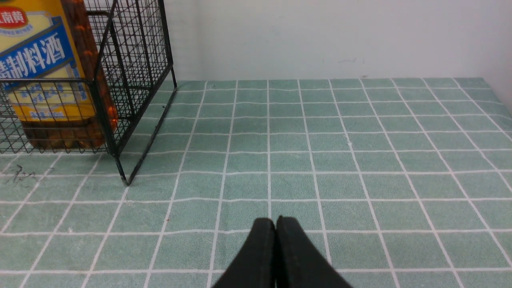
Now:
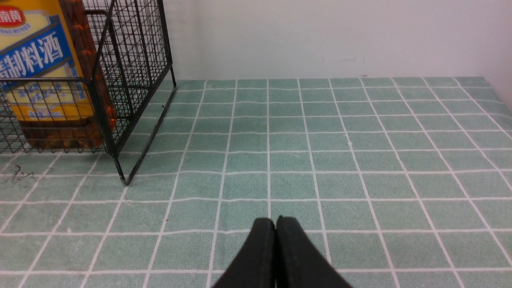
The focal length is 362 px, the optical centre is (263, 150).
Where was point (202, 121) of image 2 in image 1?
[203, 122]
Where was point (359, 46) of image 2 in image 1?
[359, 47]
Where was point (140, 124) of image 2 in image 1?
[141, 124]
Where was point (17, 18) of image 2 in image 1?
[20, 19]
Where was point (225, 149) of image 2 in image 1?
[225, 149]
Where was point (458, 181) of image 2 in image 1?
[457, 182]
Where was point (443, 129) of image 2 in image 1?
[442, 130]
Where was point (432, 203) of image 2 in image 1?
[431, 204]
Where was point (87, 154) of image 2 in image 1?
[88, 154]
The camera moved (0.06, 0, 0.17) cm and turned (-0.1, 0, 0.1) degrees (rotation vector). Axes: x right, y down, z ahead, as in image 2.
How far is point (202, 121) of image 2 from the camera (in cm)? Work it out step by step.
Match in image 1: (203, 122)
Lens distortion: small
Corrected for the turn = (203, 122) rotated by (0.1, 0, -0.1) degrees = (203, 121)
Parallax in x = 203 − 202 = 1 px, too small to triangulate
Depth by eye ≈ 48.8 cm
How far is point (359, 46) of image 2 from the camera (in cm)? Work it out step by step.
Match in image 1: (359, 47)
Lens distortion: small
Corrected for the turn = (359, 47) rotated by (0.1, 0, -0.1) degrees = (359, 46)
Parallax in x = 359 − 359 = 0 px, too small to triangulate
Depth by eye ≈ 55.1 cm
